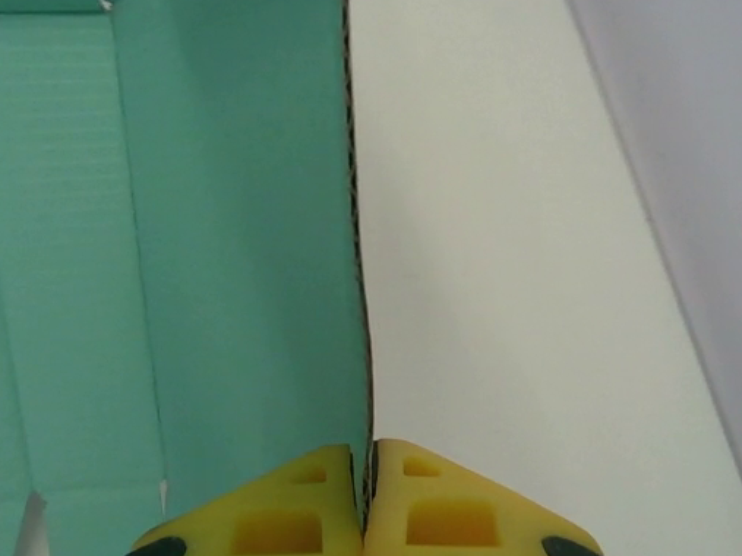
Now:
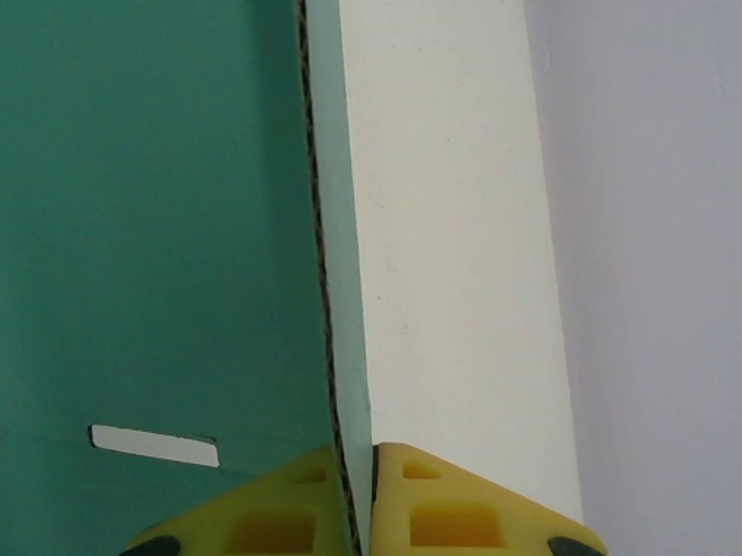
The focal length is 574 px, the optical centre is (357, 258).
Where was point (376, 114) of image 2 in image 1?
[384, 119]
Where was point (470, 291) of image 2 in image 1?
[520, 266]
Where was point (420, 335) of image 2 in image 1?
[459, 306]
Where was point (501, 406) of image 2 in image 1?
[580, 379]
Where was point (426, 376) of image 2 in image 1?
[471, 343]
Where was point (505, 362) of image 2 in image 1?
[581, 336]
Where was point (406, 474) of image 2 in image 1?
on the gripper
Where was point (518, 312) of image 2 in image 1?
[594, 287]
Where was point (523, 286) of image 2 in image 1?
[596, 261]
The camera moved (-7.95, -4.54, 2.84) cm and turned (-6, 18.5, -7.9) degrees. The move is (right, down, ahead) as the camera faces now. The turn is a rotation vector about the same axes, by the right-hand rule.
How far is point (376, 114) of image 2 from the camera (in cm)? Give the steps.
Match in image 1: (384, 119)
Lens distortion: small
Without the rotation = (384, 119) rotated by (6, -18.5, 7.9) degrees = (218, 39)
Shift in x = 218 - 376 = -158 px
Pixels from centre = 218 - 357 = -139 px
Depth = (focal length × move right - pixels from centre × move ahead) / shift = (574 × (-7.95) - (-139) × 2.84) / (-158) = (-4563.3 - (-394.76)) / (-158) = -4168.54 / (-158) = 26.4 cm
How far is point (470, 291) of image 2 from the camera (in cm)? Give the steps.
Match in image 1: (520, 266)
Lens distortion: small
Without the rotation = (520, 266) rotated by (6, -18.5, 7.9) degrees = (333, 215)
Shift in x = 333 - 470 = -137 px
Pixels from centre = 333 - 357 = -24 px
Depth = (focal length × move right - pixels from centre × move ahead) / shift = (574 × (-7.95) - (-24) × 2.84) / (-137) = (-4563.3 - (-68.16)) / (-137) = -4495.14 / (-137) = 32.8 cm
